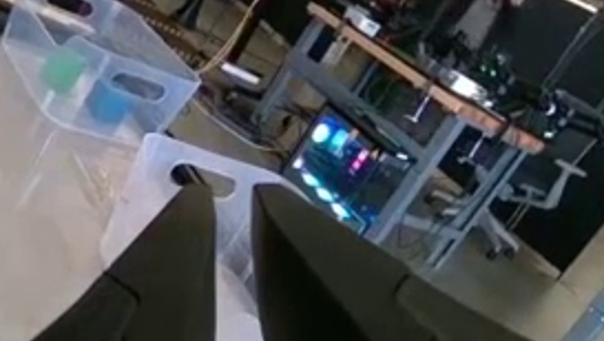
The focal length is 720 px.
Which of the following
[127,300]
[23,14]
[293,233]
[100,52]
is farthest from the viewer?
[23,14]

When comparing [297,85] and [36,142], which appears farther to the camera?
[297,85]

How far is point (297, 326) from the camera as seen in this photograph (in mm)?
86

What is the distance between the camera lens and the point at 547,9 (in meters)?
3.937

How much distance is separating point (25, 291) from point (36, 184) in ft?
0.407

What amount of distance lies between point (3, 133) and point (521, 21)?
12.171 ft

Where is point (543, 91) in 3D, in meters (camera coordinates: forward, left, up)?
(3.695, -1.124, 0.386)

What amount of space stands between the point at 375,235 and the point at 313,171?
0.415 m

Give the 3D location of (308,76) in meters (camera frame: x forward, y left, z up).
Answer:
(3.948, -0.025, 0.512)

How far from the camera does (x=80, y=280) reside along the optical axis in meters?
0.421

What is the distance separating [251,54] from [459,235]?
1678 millimetres

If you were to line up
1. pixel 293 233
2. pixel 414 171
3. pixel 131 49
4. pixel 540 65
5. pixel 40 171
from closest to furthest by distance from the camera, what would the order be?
pixel 293 233 → pixel 40 171 → pixel 131 49 → pixel 414 171 → pixel 540 65

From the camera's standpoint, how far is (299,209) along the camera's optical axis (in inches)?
3.75

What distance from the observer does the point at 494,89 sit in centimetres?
368.5

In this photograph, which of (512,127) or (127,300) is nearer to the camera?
(127,300)

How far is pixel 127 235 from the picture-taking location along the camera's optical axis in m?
0.459

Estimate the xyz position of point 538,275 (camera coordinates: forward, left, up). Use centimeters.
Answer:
(496.6, -144.8, -64.5)

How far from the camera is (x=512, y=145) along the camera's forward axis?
3775 mm

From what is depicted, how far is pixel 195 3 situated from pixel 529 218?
2577mm

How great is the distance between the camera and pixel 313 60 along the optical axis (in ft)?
13.040

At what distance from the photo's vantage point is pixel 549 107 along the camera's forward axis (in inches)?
147.13

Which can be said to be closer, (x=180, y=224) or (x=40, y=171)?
(x=180, y=224)

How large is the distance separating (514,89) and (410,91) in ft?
1.559
